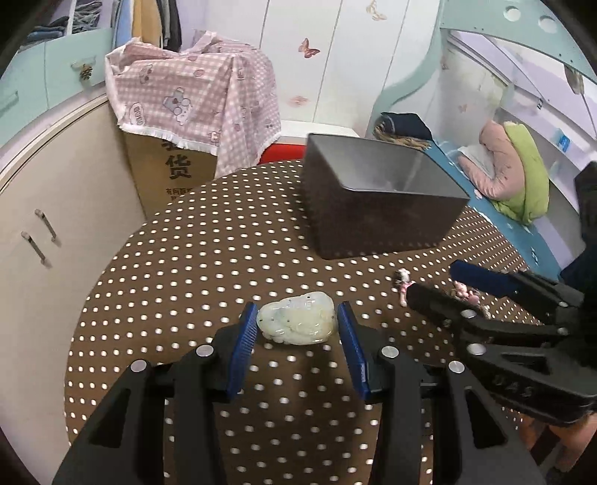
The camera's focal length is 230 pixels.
From the look of it, the pale green carved jade-like stone at <297, 323> is 117 millimetres from the camera.
The distance from the camera to point <208, 320> is 139 millimetres.
A string stretched from the pale green carved jade-like stone at <297, 323> to point <208, 320> would measure 63 millimetres.
Straight-line distance, point <470, 128> to point <109, 237>: 2407 millimetres.
The estimated distance from point <450, 151> to point <128, 140> is 1896 millimetres.
The distance from the camera to point <109, 237> is 618 millimetres.
